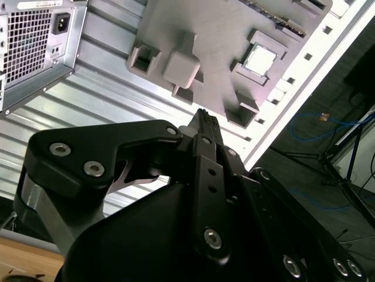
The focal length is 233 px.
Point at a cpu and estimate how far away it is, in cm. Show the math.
Pixel: (259, 60)
Endpoints: (249, 54), (270, 66)
Span in the image = √((270 - 249)² + (66 - 54)²) = 24 px
True span ≈ 3.6 cm
Depth = focal length × true span / span in the image = 233 × 3.6 / 24 = 35.0 cm
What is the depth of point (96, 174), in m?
0.07
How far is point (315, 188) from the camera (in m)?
1.60
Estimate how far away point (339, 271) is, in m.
0.08
